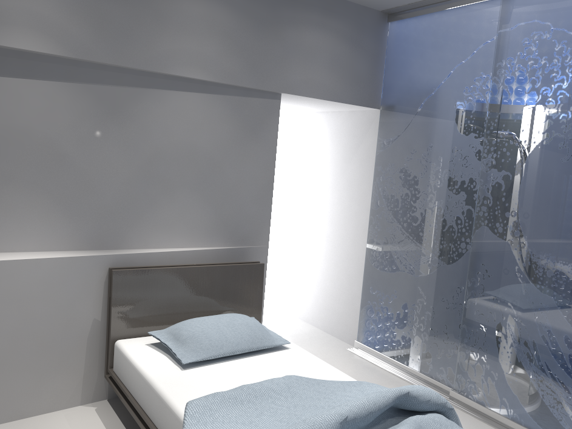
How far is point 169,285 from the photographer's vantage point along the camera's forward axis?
3301 millimetres

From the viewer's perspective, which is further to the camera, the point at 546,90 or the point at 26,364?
the point at 546,90

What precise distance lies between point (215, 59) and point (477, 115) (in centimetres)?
176

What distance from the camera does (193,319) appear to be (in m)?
3.09

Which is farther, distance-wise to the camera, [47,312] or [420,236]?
[420,236]

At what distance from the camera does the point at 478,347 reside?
351cm

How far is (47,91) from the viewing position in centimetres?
298

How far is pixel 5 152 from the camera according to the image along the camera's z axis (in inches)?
114

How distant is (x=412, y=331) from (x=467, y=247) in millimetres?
809

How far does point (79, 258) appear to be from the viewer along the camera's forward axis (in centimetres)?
304

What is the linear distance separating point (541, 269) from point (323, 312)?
220cm

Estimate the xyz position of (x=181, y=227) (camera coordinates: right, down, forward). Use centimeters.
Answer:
(-69, 9, 353)

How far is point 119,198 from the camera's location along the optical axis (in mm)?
3284

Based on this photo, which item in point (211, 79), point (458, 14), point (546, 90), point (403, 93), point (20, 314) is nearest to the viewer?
point (20, 314)

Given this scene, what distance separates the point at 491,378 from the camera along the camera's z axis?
135 inches

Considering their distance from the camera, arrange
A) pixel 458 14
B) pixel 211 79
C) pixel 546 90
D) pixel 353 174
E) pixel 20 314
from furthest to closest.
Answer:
pixel 353 174, pixel 458 14, pixel 211 79, pixel 546 90, pixel 20 314

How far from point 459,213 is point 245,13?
6.45 ft

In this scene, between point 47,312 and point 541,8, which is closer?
point 47,312

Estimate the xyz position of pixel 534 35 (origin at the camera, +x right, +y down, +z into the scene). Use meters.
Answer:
(1.48, -1.07, 3.22)

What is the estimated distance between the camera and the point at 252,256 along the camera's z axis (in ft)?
12.6

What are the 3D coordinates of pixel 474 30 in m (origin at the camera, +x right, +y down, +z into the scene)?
(1.26, -1.23, 3.60)

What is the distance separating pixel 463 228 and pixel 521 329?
75 centimetres

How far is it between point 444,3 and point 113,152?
98.2 inches
